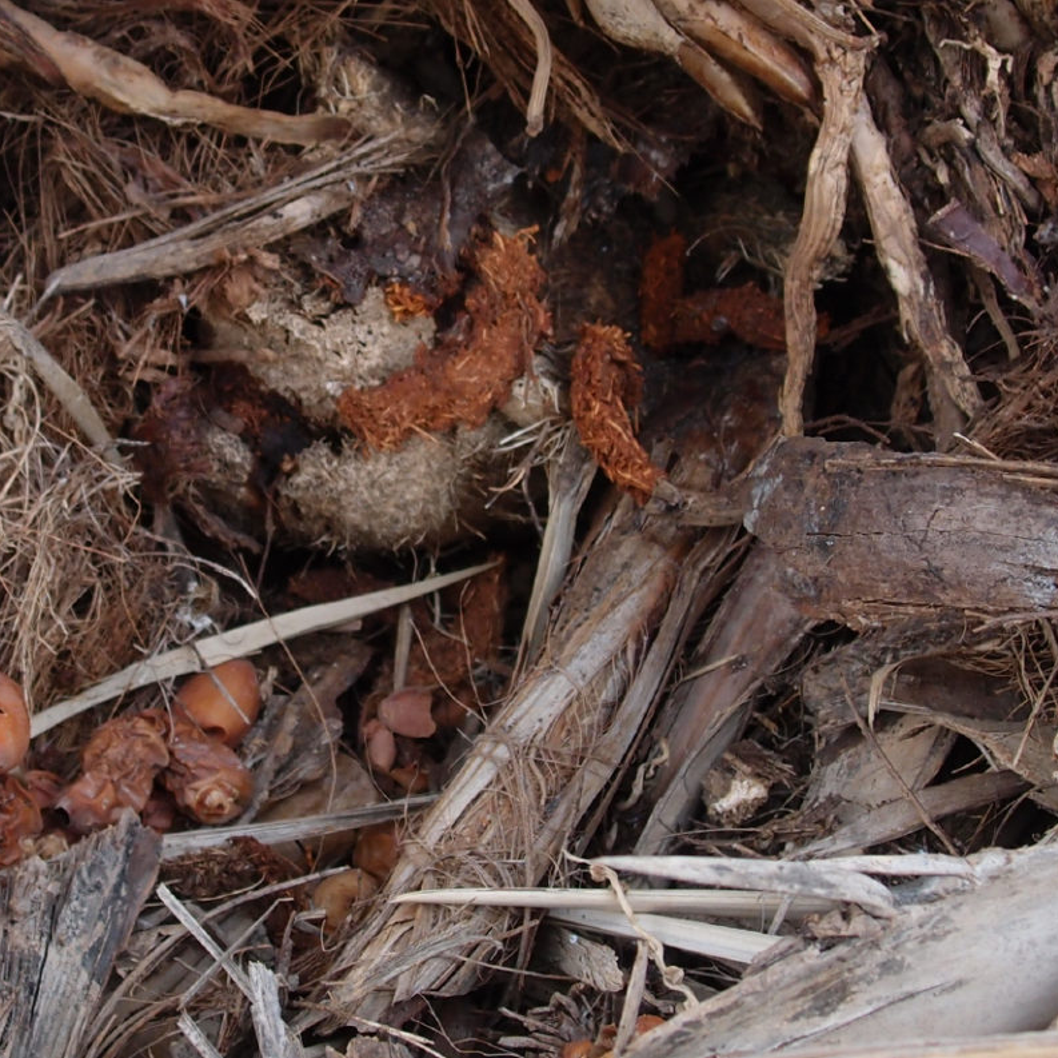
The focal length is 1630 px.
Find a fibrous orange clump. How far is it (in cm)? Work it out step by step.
Position in the image: (463, 351)
Edges: (376, 448), (541, 267)
Size in pixels = sqrt((541 - 376)^2 + (448 - 267)^2) = 245 px
Physical size: about 8.1 cm
Distance = focal length * physical size / size in pixels = 1630 * 8.1 / 245 = 53.9 cm
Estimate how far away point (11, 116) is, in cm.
54.8
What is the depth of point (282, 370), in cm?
56.1
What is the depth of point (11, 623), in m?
0.537
